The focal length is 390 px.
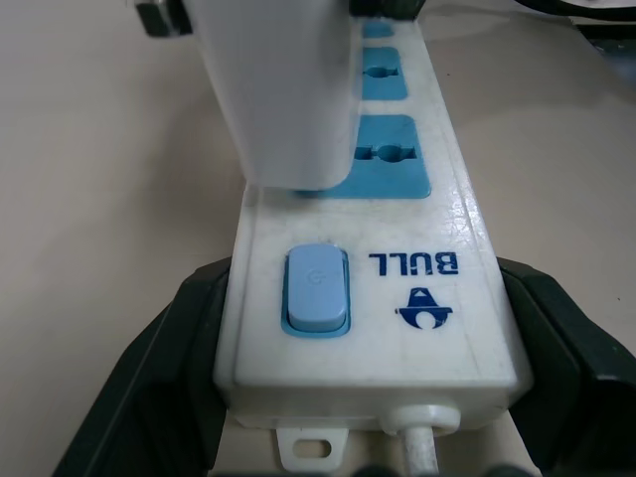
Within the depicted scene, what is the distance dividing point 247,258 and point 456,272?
0.043 metres

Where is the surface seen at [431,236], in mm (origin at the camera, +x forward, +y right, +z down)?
(86, 25, -1)

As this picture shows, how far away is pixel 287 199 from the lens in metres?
0.093

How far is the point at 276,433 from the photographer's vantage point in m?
0.087

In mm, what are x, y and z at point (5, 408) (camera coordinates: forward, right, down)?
(94, -76, 41)

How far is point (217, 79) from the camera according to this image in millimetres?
62

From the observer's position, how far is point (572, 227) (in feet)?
0.421

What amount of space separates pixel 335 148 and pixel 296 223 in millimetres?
20

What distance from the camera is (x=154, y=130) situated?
0.515ft

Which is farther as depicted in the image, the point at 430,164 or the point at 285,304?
the point at 430,164

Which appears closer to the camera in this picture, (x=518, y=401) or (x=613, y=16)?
(x=518, y=401)

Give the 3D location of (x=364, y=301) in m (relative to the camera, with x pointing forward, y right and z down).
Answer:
(0.076, 0.009, 0.012)

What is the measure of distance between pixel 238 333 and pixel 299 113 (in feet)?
0.133

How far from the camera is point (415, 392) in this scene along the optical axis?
6.8cm

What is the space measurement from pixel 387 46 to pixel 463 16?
11.9cm

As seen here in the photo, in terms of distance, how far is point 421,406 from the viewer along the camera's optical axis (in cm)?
7.1

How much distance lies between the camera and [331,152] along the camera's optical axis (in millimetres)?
77

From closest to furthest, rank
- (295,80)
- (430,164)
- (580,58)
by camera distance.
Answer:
(295,80) → (430,164) → (580,58)

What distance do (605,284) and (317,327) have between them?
3.78 inches

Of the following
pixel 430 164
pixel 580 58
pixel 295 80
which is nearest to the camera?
pixel 295 80

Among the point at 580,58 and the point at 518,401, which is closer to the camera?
the point at 518,401

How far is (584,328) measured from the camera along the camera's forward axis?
0.211 feet

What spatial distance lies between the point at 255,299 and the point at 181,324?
1.5 cm
